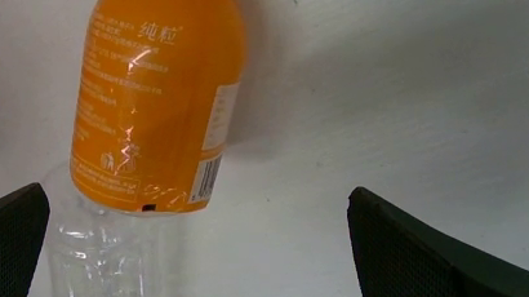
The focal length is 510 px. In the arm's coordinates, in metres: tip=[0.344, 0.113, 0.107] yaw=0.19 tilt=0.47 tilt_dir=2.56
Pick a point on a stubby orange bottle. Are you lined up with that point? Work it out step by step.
Stubby orange bottle: pixel (164, 35)
Spot straight below the gripper: (279, 65)
Offset right in the image ≈ -0.028 m
Offset up in the image ≈ 0.031 m
Image right, in the arm's axes = (cos(yaw), sin(yaw)) = (cos(0.19), sin(0.19)) = (0.982, 0.189)
Image up, in the arm's axes = (-sin(yaw), cos(yaw)) = (-0.189, 0.982)
Move = offset right * image right + offset up * image up = -0.028 * (0.982, 0.189) + 0.031 * (-0.189, 0.982) = (-0.033, 0.025) m
Target = tip + move = (0.344, 0.113) + (-0.033, 0.025) = (0.311, 0.138) m
Distance to move = sqrt((-0.033)^2 + 0.025^2) = 0.041 m
Lined up (within 0.02 m)? 0.041 >= 0.02, so no
